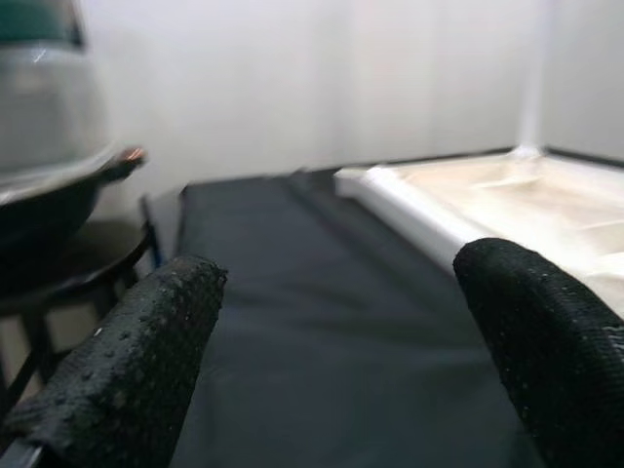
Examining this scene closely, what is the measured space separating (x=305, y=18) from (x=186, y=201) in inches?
15.66

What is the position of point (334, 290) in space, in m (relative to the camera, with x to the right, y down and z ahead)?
(0.014, 0.046, 0.338)

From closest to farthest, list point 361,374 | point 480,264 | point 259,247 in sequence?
1. point 480,264
2. point 361,374
3. point 259,247

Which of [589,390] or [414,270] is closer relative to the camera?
[589,390]

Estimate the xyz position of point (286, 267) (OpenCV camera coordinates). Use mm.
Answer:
(-30, 30, 382)

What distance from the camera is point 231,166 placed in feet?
2.504

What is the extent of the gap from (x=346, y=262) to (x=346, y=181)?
0.252 metres

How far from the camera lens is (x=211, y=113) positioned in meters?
0.731

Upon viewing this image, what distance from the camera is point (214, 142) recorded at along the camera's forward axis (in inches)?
29.31

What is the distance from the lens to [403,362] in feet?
0.830

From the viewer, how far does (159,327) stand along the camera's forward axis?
6.8 centimetres

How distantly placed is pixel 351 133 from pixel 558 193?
416 mm

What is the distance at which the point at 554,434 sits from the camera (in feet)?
0.225

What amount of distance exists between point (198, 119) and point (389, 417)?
653 mm

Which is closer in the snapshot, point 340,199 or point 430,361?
point 430,361

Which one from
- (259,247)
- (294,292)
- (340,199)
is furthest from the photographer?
(340,199)

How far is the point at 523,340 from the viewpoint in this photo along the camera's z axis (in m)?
0.076

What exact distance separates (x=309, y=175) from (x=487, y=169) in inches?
11.58

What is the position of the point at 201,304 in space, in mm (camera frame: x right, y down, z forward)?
(-25, 15, 86)

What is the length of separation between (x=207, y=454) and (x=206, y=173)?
61.9cm

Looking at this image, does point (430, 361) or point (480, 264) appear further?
point (430, 361)

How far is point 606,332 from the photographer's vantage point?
0.199 feet

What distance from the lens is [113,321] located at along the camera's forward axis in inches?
2.60
